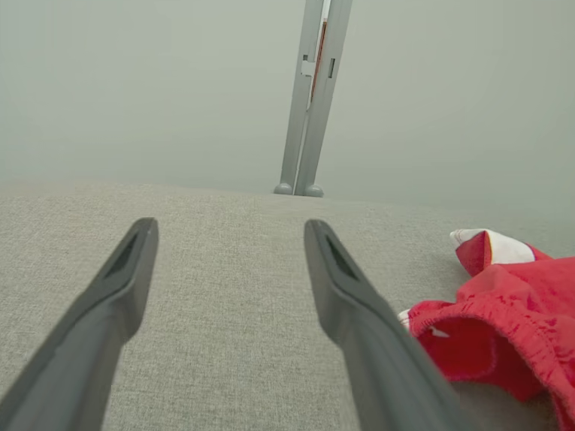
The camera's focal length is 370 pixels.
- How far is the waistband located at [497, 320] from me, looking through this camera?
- 21.4cm
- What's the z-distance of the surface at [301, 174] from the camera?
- 82.0cm
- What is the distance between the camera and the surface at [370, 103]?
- 76.2cm
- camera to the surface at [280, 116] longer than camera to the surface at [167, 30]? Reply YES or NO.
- YES
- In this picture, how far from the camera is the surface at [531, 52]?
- 75.6cm
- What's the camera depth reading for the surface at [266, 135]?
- 76.4cm
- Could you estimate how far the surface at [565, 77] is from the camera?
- 79.1cm
